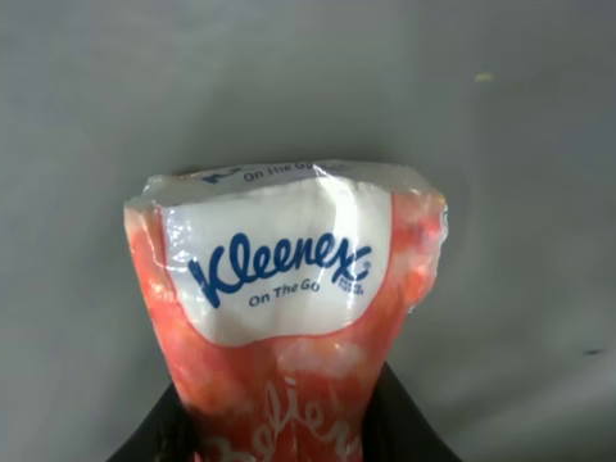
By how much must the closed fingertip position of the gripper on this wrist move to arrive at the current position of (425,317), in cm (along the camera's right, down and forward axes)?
(3.3, -1.2, 0.8)

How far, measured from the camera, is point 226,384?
68 millimetres

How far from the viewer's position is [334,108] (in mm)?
87

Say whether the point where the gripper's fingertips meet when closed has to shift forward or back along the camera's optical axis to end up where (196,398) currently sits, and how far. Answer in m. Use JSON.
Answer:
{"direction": "back", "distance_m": 0.027}

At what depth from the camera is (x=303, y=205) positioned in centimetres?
6.6

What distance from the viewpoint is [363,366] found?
2.83 inches

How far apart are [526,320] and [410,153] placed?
54mm

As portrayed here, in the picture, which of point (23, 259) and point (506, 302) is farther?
point (506, 302)

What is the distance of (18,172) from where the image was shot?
0.263ft

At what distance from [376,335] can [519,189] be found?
0.054 metres

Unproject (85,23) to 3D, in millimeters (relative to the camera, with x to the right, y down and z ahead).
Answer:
(-41, -38, 75)

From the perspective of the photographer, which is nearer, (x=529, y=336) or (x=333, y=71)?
(x=333, y=71)

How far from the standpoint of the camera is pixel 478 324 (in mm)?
106

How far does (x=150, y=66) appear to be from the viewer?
79 mm

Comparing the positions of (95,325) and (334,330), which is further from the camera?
(95,325)

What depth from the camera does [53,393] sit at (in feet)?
0.311

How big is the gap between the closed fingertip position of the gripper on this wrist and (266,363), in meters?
0.029

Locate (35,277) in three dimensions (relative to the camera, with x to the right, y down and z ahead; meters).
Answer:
(-0.058, 0.010, 0.087)

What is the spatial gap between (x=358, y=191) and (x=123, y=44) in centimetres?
5.3

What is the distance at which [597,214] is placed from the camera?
0.337 feet

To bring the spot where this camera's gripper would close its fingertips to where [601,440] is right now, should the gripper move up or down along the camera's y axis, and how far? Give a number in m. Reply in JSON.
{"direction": "down", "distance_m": 0.023}

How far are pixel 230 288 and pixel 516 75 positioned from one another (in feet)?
0.248

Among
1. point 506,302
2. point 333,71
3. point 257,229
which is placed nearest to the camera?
point 257,229

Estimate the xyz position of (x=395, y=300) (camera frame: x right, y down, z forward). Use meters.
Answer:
(0.015, 0.012, 0.073)

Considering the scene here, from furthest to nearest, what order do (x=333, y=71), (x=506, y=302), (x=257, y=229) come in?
(x=506, y=302)
(x=333, y=71)
(x=257, y=229)

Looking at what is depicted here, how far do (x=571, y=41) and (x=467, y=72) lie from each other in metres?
0.023

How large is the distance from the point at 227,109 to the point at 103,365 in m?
0.065
